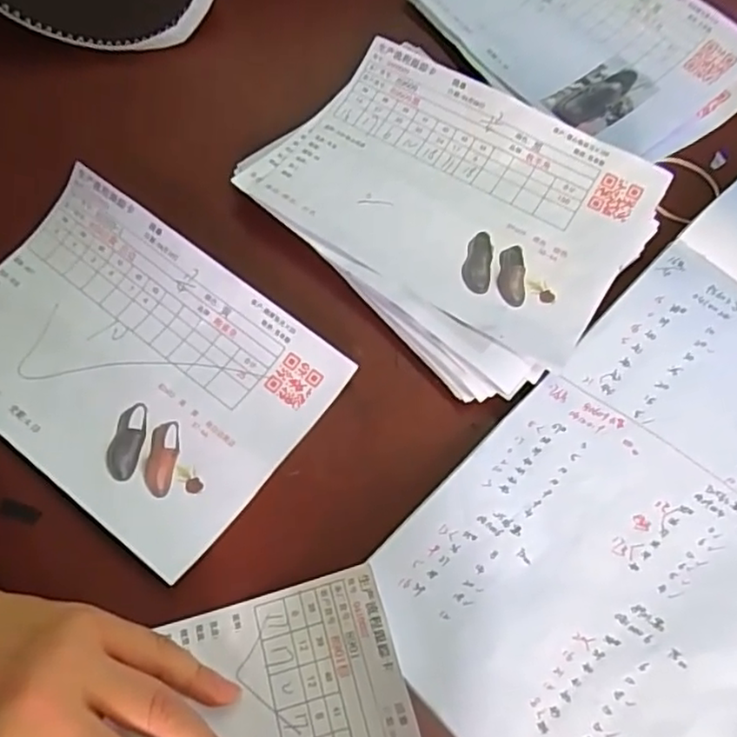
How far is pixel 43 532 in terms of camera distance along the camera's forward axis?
0.317 m

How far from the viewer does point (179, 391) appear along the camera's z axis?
0.353 meters

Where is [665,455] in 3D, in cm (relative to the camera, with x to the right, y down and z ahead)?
(15.7, 4.6, 34.0)

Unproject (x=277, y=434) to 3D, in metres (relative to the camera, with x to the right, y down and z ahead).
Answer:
(-0.048, 0.035, 0.342)

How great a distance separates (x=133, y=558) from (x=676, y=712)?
0.865 feet

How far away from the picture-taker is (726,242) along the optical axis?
1.246ft

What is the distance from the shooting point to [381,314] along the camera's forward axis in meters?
0.364

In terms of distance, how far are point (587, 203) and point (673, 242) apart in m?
0.057

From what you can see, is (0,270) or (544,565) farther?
(0,270)

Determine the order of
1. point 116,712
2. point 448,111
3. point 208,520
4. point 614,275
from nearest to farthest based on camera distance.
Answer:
1. point 116,712
2. point 208,520
3. point 614,275
4. point 448,111

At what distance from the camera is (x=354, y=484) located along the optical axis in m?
0.328

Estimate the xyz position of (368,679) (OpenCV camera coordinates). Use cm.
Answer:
(0.0, 14.1, 29.1)

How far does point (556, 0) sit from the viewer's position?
47.0 cm

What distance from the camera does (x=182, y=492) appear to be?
0.329m

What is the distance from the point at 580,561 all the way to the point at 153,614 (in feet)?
0.689

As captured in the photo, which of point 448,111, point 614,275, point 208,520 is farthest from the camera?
point 448,111

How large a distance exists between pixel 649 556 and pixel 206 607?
0.725 ft

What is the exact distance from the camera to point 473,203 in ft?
1.276

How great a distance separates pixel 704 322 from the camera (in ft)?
1.194

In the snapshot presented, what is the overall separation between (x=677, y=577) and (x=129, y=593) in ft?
0.881

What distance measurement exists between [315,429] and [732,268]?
261mm

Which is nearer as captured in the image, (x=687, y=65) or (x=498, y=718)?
(x=498, y=718)
